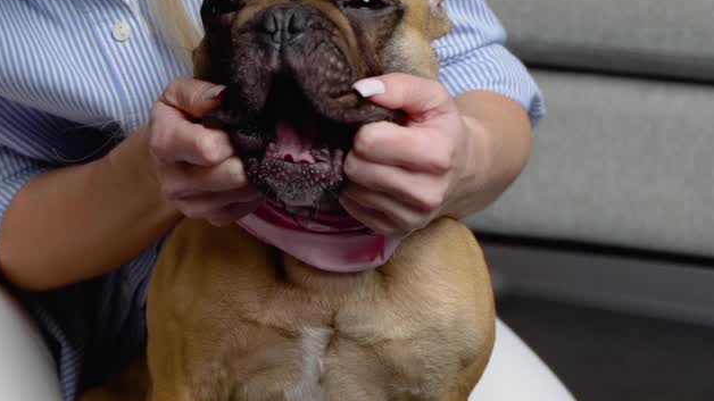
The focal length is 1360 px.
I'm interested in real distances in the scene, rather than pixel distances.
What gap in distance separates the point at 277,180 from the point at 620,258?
911mm

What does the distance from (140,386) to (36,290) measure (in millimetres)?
152

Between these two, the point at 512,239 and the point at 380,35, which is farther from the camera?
the point at 512,239

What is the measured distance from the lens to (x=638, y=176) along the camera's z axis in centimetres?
167

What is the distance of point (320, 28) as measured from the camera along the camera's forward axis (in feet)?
2.99

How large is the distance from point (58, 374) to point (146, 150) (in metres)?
0.34

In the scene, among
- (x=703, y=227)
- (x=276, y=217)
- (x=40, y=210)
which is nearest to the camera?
(x=276, y=217)

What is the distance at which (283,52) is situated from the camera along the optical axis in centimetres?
89

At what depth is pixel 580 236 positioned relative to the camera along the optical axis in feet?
5.65

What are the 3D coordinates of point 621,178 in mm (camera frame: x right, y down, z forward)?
(319, -27, 1682)

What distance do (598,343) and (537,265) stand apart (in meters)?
0.73

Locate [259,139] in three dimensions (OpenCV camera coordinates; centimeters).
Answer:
(-7, -4, 91)

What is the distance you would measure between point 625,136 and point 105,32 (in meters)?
0.75

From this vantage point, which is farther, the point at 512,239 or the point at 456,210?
the point at 512,239

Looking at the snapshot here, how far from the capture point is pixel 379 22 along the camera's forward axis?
100cm

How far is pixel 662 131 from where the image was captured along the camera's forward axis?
165cm

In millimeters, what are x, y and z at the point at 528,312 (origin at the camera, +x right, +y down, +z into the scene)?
(323, 213, 2621)

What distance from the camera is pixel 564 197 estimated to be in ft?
5.62

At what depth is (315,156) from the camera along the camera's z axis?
0.91 metres

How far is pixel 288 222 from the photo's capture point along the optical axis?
38.6 inches

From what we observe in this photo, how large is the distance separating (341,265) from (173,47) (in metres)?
0.28

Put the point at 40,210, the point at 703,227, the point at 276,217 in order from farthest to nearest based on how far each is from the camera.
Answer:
the point at 703,227
the point at 40,210
the point at 276,217
